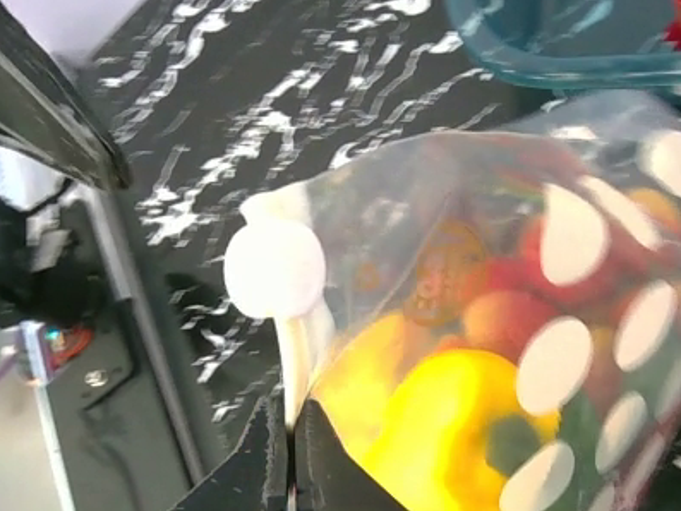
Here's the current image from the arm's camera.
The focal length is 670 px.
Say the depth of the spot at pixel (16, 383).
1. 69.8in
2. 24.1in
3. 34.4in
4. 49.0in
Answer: 2
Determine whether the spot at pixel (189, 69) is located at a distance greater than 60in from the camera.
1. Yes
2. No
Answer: 2
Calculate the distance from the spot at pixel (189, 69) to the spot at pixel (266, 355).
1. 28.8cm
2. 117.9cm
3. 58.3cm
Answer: 1
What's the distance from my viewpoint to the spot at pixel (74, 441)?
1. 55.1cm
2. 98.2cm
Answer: 1
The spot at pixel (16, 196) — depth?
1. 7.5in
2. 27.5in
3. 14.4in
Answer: 2
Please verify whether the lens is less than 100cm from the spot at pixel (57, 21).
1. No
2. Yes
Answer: 2
